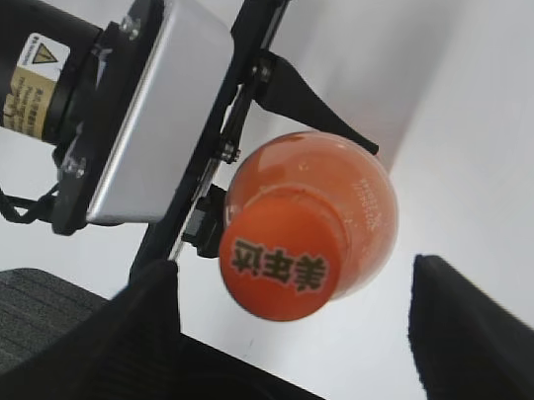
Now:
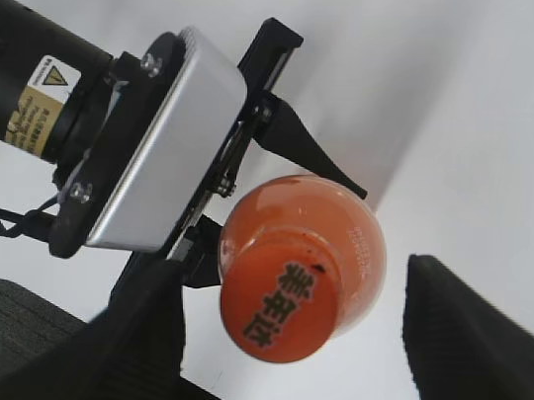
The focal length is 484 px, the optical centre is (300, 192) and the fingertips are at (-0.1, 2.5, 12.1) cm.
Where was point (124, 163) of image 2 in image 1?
[114, 132]
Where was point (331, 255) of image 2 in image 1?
[334, 209]
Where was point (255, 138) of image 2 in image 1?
[256, 100]
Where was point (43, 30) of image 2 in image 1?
[26, 7]
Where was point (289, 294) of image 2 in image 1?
[290, 253]
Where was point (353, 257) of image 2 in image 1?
[360, 210]
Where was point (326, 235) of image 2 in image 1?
[329, 189]
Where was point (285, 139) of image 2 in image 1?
[287, 98]
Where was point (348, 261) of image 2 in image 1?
[354, 214]
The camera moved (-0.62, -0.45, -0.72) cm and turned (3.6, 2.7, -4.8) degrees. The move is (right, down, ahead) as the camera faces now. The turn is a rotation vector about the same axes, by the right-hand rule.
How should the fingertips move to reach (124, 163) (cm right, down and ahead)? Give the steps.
Match in image 1: (114, 132)
Lens distortion: small
Corrected for the turn = (114, 132) rotated by (-3.6, -2.7, 4.8) degrees = (93, 145)
Parallax in x = 93 - 124 = -31 px
Pixels from centre = 93 - 300 = -207 px
Depth = (focal length * move right - pixels from centre * move ahead) / parallax = (484 * (-0.62) - (-207) * (-0.72)) / (-31) = (-300.08 - 149.04) / (-31) = -449.12 / (-31) = 14.5 cm
Right of the camera = (x - centre x) * depth / focal length = (124 - 300) * 14.5 / 484 = -5.3 cm
Down from the camera = (y - centre y) * depth / focal length = (163 - 192) * 14.5 / 484 = -0.9 cm
From the fingertips = (right, down, depth) - fingertips = (-5.3, -0.9, 14.5) - (-0.1, 2.5, 12.1) = (-5.2, -3.4, 2.4) cm
Between the fingers? no
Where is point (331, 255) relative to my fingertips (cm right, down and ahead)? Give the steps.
Match in image 1: (334, 209)
Lens distortion: small
Corrected for the turn = (334, 209) rotated by (-3.6, -2.7, 4.8) degrees = (308, 241)
Parallax in x = 308 - 331 = -23 px
Pixels from centre = 308 - 300 = 8 px
Depth = (focal length * move right - pixels from centre * move ahead) / parallax = (484 * (-0.62) - 8 * (-0.72)) / (-23) = (-300.08 - (-5.76)) / (-23) = -294.32 / (-23) = 12.8 cm
Right of the camera = (x - centre x) * depth / focal length = (331 - 300) * 12.8 / 484 = 0.8 cm
Down from the camera = (y - centre y) * depth / focal length = (255 - 192) * 12.8 / 484 = 1.7 cm
From the fingertips = (right, down, depth) - fingertips = (0.8, 1.7, 12.8) - (-0.1, 2.5, 12.1) = (0.9, -0.8, 0.7) cm
Between the fingers? maybe
